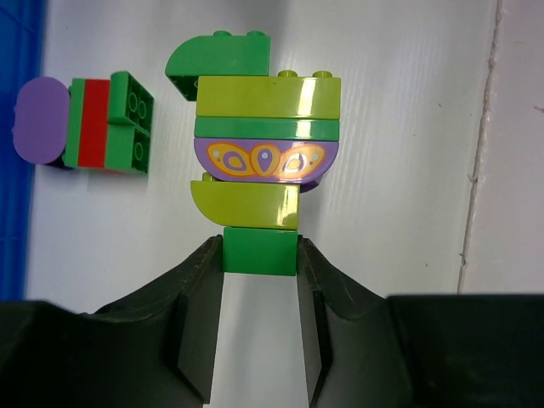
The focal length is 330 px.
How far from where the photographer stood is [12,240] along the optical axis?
0.805 ft

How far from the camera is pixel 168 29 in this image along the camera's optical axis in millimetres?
267

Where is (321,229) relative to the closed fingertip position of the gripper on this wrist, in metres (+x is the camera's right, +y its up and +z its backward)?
(0.043, -0.001, -0.108)

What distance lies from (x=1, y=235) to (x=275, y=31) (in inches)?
10.08

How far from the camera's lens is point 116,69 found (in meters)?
0.266

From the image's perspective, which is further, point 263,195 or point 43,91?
point 43,91

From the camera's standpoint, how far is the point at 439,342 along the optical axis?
31 mm

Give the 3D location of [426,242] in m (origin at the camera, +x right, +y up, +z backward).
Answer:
(0.117, -0.030, -0.256)

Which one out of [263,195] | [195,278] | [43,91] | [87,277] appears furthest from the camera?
[87,277]

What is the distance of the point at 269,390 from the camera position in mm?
250

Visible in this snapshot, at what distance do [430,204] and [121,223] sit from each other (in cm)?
24.1

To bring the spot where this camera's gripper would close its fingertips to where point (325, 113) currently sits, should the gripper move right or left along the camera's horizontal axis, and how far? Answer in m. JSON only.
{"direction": "right", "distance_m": 0.028}

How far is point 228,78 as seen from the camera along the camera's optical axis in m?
0.147

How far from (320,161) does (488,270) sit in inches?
7.64

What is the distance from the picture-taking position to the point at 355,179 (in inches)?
10.21

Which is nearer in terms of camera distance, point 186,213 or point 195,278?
point 195,278

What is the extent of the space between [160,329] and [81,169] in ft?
0.801

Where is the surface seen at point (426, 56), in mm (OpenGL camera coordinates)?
(121, 118, -265)

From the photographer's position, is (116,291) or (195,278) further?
(116,291)

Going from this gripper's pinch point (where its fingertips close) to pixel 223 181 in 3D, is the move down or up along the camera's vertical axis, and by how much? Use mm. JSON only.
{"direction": "up", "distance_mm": 28}

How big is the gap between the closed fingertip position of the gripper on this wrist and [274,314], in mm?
123

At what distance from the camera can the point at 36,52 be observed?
262 mm

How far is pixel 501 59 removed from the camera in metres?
0.260

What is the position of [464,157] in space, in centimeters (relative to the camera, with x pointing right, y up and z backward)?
(14.9, 3.7, -26.0)

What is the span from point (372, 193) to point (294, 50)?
0.130 metres

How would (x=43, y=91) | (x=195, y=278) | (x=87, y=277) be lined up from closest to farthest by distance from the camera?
(x=195, y=278), (x=43, y=91), (x=87, y=277)

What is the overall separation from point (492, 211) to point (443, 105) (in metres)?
0.090
